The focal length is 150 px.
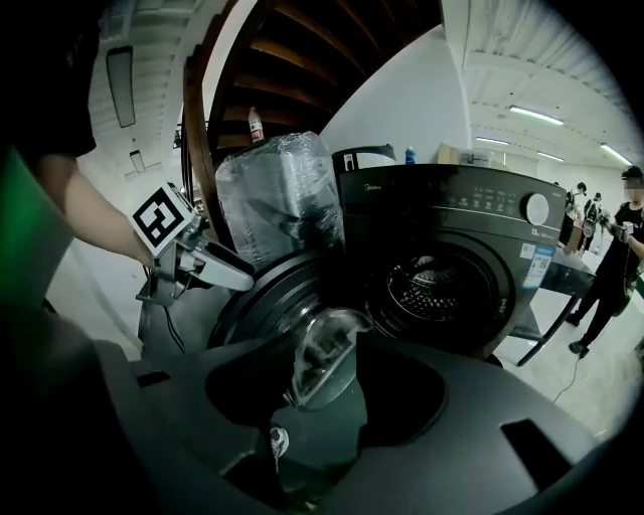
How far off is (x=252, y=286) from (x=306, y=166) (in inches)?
25.48

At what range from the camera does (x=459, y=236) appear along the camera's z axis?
0.279 meters

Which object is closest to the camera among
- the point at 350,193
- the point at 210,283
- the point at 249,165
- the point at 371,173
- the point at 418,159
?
the point at 210,283

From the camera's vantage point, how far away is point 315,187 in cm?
71.8

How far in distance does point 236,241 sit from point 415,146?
5.777ft

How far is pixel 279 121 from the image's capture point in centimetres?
110.0

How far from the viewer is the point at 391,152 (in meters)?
1.081

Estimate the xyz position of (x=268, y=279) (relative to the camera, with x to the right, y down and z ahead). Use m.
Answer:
(-0.094, 0.034, 0.243)

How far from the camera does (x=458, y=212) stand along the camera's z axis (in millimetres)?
259

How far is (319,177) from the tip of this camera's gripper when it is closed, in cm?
78.0

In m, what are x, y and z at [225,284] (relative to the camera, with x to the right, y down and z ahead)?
(-0.140, 0.036, 0.193)

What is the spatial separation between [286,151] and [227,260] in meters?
0.563

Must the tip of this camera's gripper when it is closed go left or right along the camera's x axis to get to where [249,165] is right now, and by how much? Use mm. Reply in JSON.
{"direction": "left", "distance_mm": 343}

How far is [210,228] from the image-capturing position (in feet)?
3.981

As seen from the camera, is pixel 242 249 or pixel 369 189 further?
pixel 242 249

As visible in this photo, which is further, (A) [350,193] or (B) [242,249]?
(B) [242,249]

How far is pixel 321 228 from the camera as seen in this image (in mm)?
825

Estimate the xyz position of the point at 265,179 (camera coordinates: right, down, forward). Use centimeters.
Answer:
(-26.9, -35.8, 61.8)

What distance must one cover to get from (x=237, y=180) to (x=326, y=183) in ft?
1.521

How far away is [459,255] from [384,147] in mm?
1196

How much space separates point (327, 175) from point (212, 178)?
992mm

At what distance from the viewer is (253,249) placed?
33.16 inches

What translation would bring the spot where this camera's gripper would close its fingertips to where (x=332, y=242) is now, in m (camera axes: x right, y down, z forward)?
(0.055, -0.151, 0.823)

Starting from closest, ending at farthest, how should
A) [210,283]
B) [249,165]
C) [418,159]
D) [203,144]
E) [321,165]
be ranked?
[210,283], [249,165], [321,165], [203,144], [418,159]

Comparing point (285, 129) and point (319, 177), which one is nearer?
point (319, 177)

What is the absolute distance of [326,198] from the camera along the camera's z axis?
0.806 meters
